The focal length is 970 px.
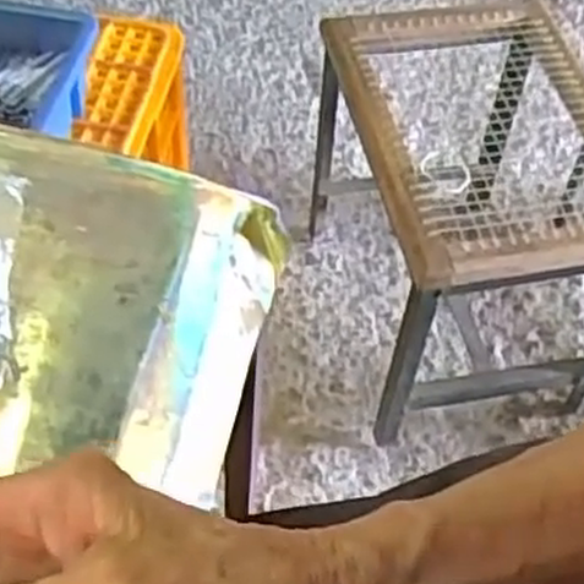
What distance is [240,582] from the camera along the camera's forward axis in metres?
0.23

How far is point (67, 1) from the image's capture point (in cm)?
166.1

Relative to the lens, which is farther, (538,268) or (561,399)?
(561,399)

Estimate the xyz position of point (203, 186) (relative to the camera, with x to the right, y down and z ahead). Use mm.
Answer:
(-47, -57, 525)

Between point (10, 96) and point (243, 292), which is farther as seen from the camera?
point (10, 96)

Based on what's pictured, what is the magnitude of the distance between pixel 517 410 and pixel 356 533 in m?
0.89

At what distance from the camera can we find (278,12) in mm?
1623

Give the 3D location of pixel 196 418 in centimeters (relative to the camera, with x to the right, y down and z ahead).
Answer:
(-4.6, 6.1, 47.2)

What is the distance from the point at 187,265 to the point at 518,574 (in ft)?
0.86

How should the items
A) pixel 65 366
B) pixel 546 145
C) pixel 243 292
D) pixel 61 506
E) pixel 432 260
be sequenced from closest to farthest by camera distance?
pixel 61 506
pixel 65 366
pixel 243 292
pixel 432 260
pixel 546 145

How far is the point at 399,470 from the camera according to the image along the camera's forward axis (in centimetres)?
108.4

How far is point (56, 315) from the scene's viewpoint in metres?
0.47

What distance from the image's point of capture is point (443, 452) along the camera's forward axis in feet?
3.61

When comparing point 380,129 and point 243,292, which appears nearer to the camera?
point 243,292

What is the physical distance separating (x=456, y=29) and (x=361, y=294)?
352 mm

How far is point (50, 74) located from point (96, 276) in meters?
0.53

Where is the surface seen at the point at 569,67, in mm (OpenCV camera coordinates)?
(283, -228, 991)

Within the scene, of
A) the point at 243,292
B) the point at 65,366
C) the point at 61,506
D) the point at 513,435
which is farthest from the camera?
the point at 513,435

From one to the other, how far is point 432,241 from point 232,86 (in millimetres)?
762

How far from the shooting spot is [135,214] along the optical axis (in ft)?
1.66

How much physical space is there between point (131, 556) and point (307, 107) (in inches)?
50.97

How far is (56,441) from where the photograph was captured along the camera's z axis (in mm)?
424

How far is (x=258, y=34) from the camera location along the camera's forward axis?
5.242ft
